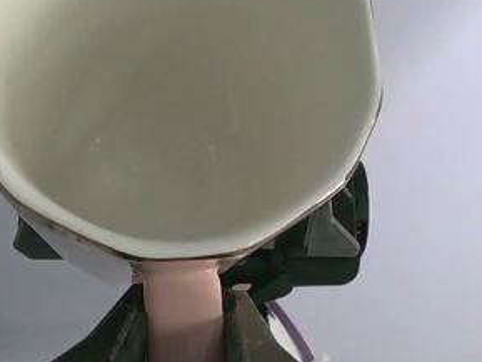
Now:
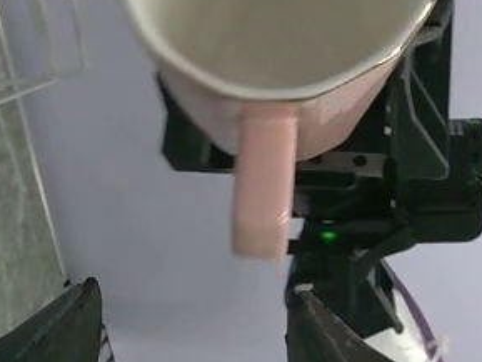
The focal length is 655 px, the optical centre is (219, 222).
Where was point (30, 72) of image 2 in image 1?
out of view
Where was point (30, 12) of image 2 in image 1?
out of view
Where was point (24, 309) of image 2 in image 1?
out of view
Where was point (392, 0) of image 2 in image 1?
moved
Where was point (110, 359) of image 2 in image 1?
out of view
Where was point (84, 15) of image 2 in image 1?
out of view
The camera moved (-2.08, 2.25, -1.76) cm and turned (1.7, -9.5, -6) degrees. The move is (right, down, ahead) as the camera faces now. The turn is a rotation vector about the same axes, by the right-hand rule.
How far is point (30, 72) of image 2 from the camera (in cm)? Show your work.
In image 1: out of view, so can't triangulate
Depth by eye ~ 74.1 cm
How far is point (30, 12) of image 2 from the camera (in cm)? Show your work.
In image 1: out of view, so can't triangulate
Depth by eye ~ 72.1 cm
